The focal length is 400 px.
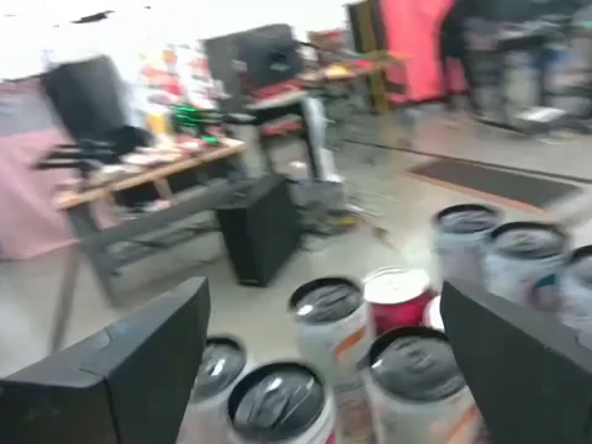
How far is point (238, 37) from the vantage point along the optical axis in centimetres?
278.9

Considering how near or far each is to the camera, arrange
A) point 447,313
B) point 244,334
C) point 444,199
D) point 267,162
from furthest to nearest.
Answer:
point 267,162, point 444,199, point 244,334, point 447,313

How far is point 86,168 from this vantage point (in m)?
2.786

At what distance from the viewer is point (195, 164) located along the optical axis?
8.901ft

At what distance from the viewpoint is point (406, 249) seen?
2.476m

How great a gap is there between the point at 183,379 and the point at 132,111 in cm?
421.0

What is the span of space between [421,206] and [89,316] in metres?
2.456

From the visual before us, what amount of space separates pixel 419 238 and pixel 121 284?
85.94 inches

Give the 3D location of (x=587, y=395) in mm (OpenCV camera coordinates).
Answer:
(44, 26, 61)

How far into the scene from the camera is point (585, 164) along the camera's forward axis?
9.389ft

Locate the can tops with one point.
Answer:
[386,358]

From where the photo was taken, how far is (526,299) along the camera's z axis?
0.903ft

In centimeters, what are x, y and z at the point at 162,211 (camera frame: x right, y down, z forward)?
(-90.7, -7.1, 269.0)

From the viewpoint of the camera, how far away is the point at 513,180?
2930mm

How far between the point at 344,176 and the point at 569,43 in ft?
7.521

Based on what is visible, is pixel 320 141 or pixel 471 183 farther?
pixel 320 141

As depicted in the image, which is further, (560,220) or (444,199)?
(444,199)

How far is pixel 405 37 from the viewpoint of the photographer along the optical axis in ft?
14.293
